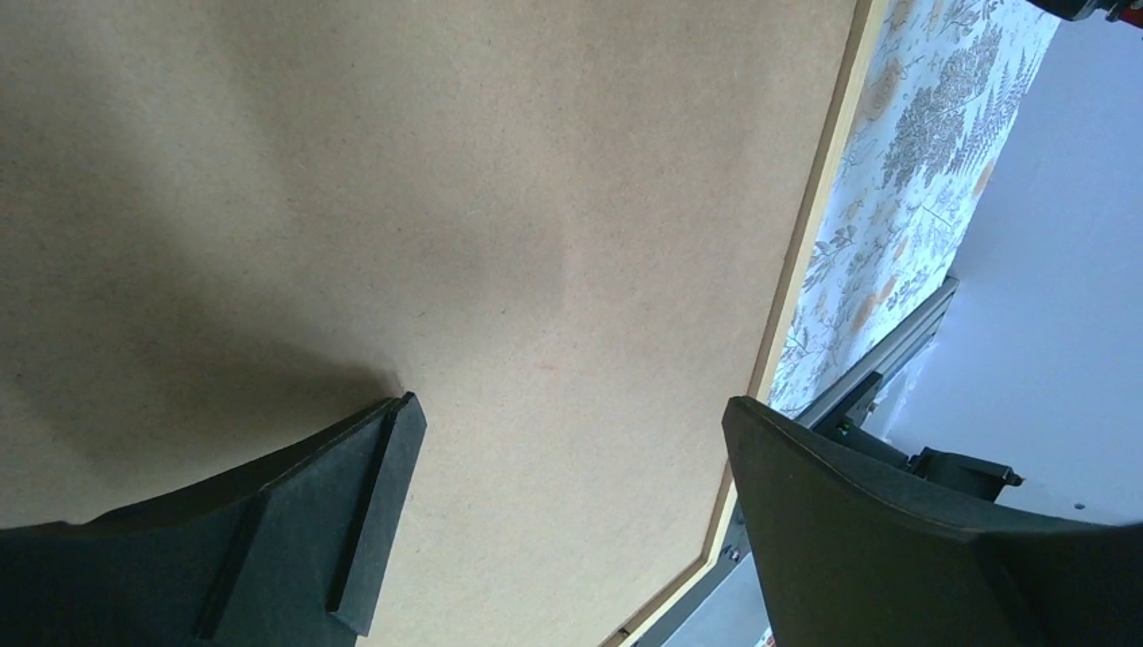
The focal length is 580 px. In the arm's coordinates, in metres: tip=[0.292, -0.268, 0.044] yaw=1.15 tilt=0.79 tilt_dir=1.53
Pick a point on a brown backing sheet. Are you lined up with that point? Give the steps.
Brown backing sheet: pixel (355, 198)
Going straight down, the gripper lands at: (493, 350)
Gap right in the image ~ -0.031 m
Gap up in the image ~ 0.055 m
Image right, in the arm's axes = (cos(yaw), sin(yaw)) = (cos(1.15), sin(1.15)) = (0.408, 0.913)
Image up, in the arm's axes = (-sin(yaw), cos(yaw)) = (-0.913, 0.408)
Move = gap right * image right + gap up * image up = -0.031 * (0.408, 0.913) + 0.055 * (-0.913, 0.408) = (-0.063, -0.006) m
Target = tip + move = (0.292, -0.268) + (-0.063, -0.006) = (0.229, -0.274) m
Length of the move = sqrt((-0.063)**2 + (-0.006)**2) = 0.063 m
Lined up (within 0.02 m)? 0.063 >= 0.02, so no
